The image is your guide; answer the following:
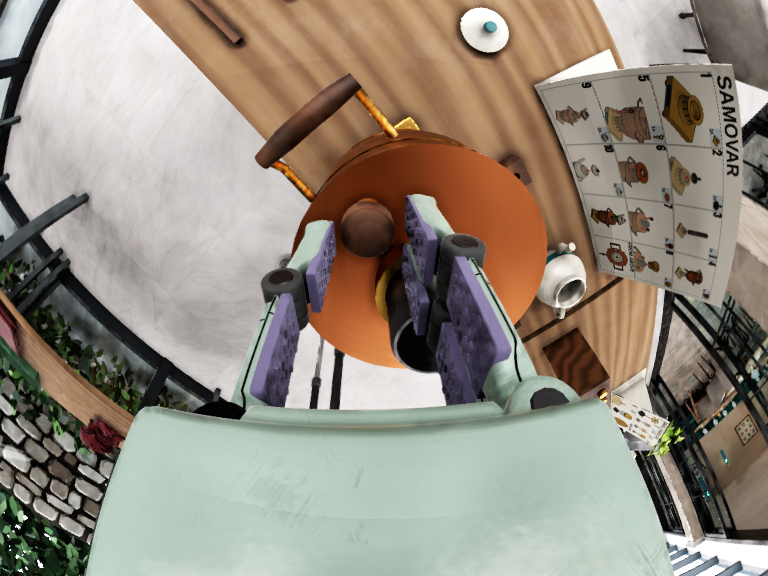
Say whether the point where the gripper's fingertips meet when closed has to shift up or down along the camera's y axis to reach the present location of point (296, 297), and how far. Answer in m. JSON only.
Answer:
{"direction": "down", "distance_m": 0.018}

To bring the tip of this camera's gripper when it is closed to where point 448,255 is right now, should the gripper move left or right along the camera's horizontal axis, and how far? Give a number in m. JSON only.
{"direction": "right", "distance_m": 0.026}

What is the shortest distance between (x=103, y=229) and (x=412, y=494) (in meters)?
1.976

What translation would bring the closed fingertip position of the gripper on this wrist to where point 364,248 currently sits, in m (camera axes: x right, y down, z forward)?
(-0.003, -0.005, 0.017)

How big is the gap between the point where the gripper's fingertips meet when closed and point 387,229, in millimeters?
21

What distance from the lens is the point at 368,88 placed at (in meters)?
0.342

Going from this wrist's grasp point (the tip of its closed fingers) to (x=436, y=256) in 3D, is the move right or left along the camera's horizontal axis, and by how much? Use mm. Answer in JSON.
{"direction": "right", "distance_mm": 25}

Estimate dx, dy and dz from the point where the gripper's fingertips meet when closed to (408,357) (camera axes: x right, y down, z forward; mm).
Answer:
(21, 57, 44)

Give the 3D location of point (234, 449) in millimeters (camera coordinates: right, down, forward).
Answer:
(-20, 22, 32)

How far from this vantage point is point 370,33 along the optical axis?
0.293 meters

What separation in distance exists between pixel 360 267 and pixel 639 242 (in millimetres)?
518

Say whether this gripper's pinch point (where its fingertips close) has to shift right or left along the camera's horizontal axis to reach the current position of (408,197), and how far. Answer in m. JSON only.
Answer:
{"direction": "right", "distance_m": 0.018}

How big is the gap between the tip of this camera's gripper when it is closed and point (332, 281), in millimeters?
76

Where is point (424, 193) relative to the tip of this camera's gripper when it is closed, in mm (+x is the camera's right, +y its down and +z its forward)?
(30, -41, 37)

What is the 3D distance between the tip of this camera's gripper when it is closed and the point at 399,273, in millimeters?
53

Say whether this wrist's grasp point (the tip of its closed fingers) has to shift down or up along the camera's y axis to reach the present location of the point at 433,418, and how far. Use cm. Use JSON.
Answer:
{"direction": "down", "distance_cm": 3.6}

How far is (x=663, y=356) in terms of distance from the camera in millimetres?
2188

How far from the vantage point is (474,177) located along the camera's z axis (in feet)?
0.527

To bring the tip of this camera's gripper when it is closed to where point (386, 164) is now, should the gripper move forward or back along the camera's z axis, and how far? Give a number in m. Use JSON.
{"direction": "forward", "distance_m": 0.025}

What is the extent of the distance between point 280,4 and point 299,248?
414 millimetres
